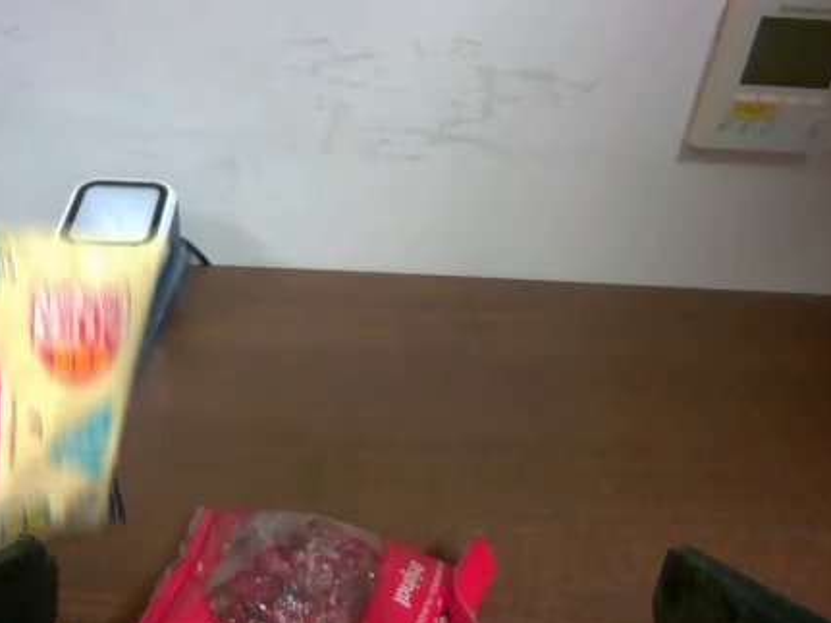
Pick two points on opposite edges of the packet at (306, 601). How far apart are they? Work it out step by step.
Real size: about 12.5 cm
Endpoints: (151, 601), (463, 601)
Size in pixels = 463 - 151 = 312 px
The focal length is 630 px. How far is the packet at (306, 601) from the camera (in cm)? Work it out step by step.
Depth = focal length * real size / size in pixels = 630 * 12.5 / 312 = 25.2 cm
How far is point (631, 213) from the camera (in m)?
0.600
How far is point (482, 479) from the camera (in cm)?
36.9
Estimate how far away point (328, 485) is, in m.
0.358
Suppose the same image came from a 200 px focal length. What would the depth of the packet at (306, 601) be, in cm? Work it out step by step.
Depth = focal length * real size / size in pixels = 200 * 12.5 / 312 = 8.0 cm
